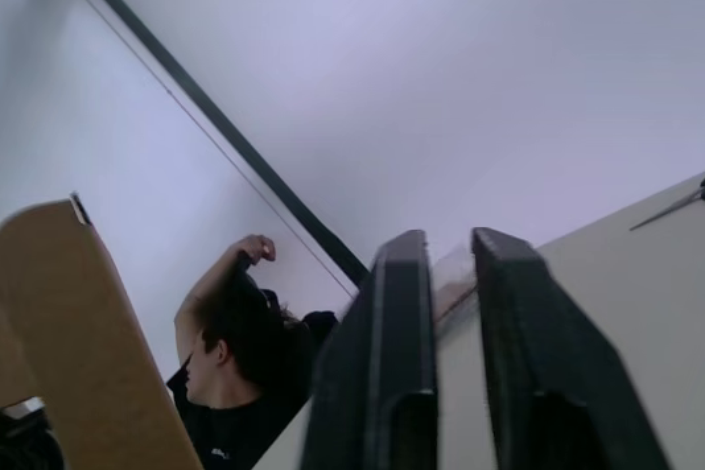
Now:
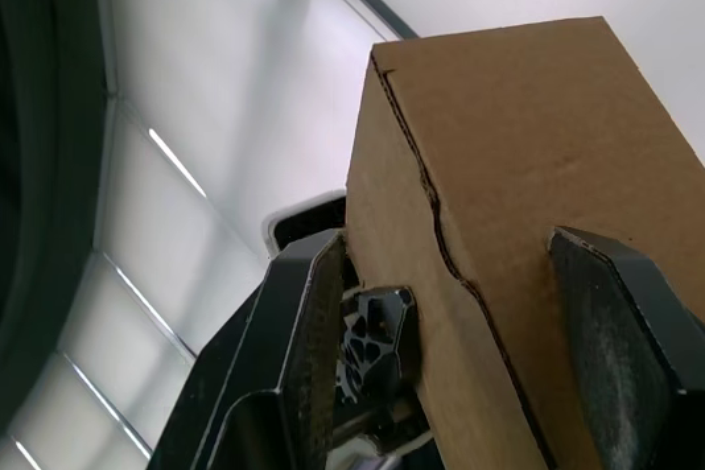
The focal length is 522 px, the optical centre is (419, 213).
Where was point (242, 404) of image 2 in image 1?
on the gripper
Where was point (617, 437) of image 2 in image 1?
on the gripper
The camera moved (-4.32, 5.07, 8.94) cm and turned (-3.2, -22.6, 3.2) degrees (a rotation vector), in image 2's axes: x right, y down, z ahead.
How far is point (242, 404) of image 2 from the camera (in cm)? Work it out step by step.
In image 1: it moves with the camera, so can't triangulate
Depth ≈ 6.1 cm
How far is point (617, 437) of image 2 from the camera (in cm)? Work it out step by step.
In image 1: it moves with the camera, so can't triangulate
Depth ≈ 7.4 cm
